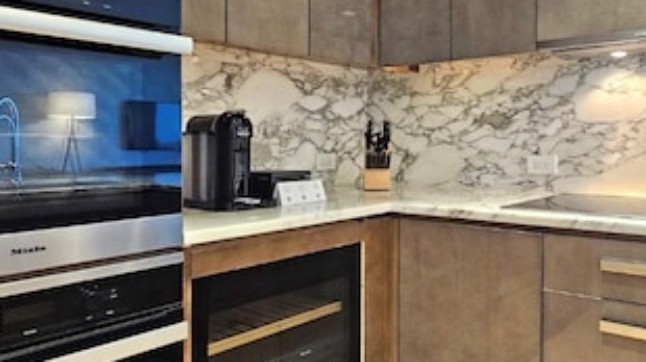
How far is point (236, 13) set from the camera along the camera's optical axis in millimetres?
1969

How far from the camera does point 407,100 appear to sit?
110 inches

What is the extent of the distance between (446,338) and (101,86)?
1299mm

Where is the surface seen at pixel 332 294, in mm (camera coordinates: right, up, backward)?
(41, -356, -1899)

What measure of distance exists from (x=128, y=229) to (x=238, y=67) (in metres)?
1.16

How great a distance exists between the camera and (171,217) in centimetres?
142

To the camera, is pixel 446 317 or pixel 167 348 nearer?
pixel 167 348

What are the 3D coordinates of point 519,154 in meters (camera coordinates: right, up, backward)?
(0.86, 0.11, -2.43)

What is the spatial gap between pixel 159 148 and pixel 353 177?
156 centimetres

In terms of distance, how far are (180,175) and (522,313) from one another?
1.07 metres

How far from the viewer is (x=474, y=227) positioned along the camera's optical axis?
1834 mm

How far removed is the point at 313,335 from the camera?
1875mm

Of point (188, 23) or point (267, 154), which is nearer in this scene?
point (188, 23)

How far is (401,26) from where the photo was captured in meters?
2.39

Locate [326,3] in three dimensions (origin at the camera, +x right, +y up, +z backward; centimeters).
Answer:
(2, 71, -226)

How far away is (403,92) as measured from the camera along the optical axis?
9.23 feet

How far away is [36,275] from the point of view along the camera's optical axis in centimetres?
121

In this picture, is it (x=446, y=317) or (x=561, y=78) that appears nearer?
(x=446, y=317)

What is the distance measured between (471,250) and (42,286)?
119 centimetres

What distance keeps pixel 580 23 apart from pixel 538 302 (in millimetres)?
962

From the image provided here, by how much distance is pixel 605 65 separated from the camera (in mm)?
2167

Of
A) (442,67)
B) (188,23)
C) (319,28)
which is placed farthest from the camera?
(442,67)

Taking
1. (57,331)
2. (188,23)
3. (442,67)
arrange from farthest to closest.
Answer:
(442,67) > (188,23) > (57,331)
